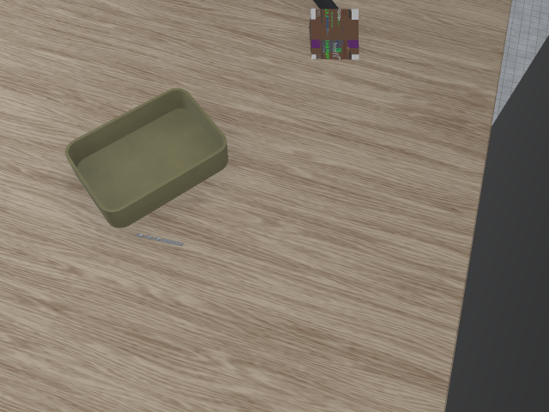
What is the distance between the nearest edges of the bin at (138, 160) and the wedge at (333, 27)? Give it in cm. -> 17.4 centimetres
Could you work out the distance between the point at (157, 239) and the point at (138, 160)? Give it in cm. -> 10.5 centimetres
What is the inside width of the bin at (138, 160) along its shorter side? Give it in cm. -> 10.1 centimetres
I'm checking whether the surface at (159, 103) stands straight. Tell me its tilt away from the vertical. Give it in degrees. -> 1 degree
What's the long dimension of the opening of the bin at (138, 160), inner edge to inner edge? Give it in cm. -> 15.0 centimetres
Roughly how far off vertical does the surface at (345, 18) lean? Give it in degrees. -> 61 degrees
